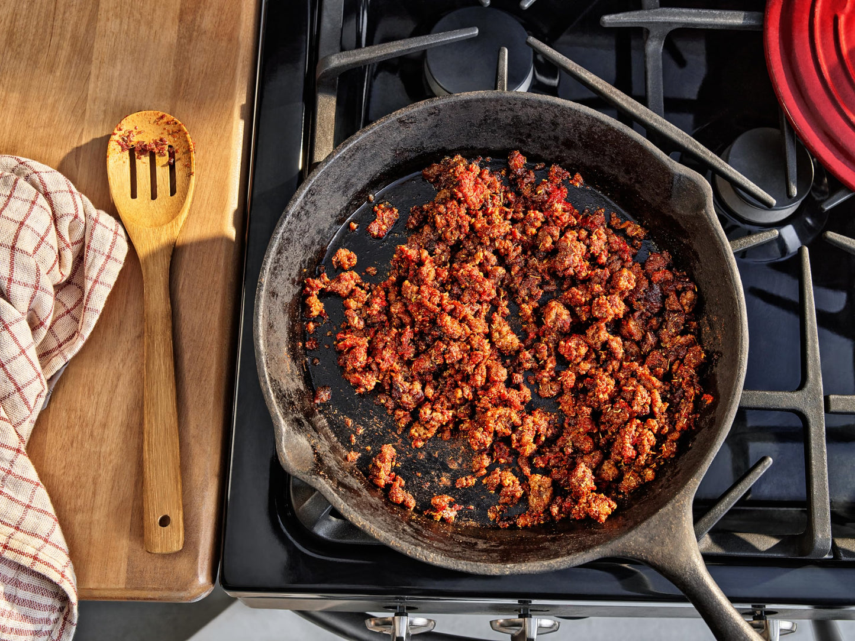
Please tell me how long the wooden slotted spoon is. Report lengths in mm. 303 mm
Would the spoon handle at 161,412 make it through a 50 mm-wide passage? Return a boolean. True
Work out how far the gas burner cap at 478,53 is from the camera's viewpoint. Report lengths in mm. 676 mm
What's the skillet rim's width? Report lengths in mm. 299 mm
